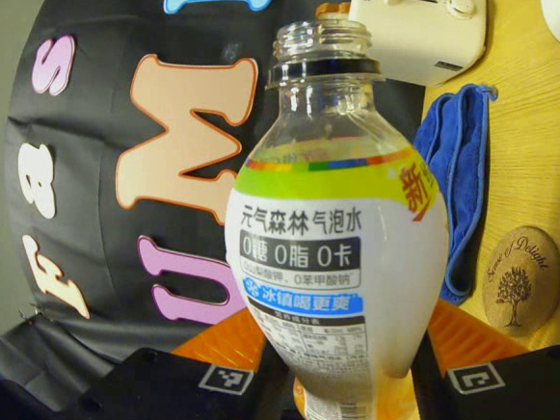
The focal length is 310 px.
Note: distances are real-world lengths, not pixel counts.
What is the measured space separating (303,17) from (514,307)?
24.75 inches

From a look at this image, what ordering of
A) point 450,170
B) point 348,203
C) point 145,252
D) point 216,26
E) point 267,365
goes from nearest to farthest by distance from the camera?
point 348,203 < point 267,365 < point 450,170 < point 216,26 < point 145,252

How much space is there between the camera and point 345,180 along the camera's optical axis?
61 mm

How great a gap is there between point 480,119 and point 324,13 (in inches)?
9.73

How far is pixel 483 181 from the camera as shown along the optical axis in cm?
22.7

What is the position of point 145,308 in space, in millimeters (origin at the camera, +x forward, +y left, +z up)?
(746, 375, -310)

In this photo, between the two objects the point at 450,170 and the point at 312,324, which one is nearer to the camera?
the point at 312,324

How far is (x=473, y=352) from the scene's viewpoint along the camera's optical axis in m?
0.074

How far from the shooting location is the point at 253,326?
0.358 ft

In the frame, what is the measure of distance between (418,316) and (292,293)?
0.113 ft

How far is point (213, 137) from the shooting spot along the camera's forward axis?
587 millimetres

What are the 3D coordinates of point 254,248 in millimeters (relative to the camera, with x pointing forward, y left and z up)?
(70, 6, -10)

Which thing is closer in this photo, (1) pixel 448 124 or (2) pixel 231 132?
(1) pixel 448 124

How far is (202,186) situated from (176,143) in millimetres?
114

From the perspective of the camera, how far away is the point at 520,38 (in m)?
0.174

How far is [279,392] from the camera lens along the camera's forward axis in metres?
0.081

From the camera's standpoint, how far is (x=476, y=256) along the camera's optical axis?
0.781 feet

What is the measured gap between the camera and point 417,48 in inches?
9.68

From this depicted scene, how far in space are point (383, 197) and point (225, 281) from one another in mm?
669

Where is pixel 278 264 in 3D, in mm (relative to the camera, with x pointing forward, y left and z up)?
(67, 1, -13)

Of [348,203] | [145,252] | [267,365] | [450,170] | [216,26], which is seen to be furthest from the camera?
[145,252]

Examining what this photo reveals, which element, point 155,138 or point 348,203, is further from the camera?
point 155,138
